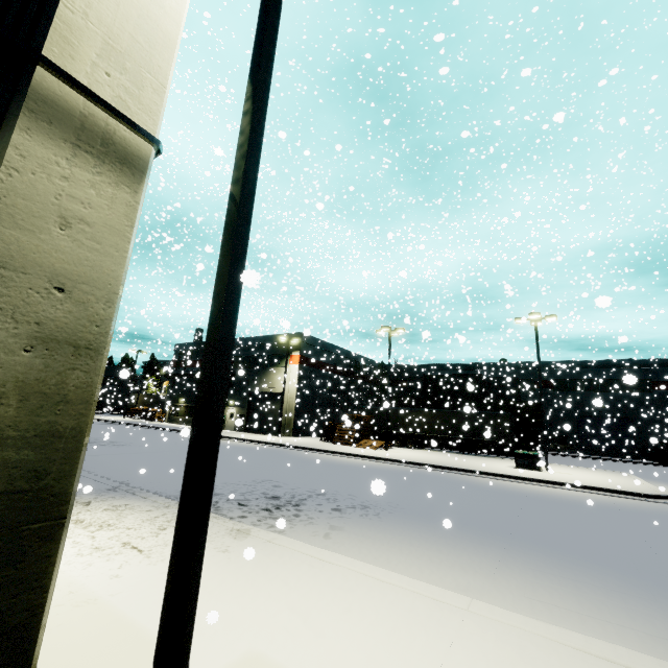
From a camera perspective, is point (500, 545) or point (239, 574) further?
point (500, 545)

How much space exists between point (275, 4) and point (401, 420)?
34392mm

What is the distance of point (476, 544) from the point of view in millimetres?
7805

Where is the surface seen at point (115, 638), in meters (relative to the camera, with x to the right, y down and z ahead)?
(-2.30, 3.19, 3.51)

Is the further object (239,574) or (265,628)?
(239,574)

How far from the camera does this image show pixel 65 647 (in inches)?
130

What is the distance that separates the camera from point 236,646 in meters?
3.48

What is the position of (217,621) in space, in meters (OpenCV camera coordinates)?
(-1.35, 3.34, 3.88)

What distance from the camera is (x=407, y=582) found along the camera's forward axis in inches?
199

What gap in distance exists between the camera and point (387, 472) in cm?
1753

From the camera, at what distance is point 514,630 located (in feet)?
13.5

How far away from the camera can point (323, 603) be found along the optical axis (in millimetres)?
4383

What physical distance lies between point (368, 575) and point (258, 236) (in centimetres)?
1150

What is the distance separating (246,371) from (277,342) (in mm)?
5433

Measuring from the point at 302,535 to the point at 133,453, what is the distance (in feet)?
47.6

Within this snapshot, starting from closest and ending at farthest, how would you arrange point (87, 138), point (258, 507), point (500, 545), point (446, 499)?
point (87, 138), point (500, 545), point (258, 507), point (446, 499)

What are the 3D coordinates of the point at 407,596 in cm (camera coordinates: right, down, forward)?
(104, 371, 473)

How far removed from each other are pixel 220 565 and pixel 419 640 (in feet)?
10.3

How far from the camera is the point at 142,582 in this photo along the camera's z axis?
461 centimetres

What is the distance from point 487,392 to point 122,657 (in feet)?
129

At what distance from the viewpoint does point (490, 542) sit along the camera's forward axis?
8008mm

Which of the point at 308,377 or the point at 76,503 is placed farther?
the point at 308,377

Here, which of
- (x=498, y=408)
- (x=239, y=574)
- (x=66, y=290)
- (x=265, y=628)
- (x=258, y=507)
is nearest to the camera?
(x=66, y=290)
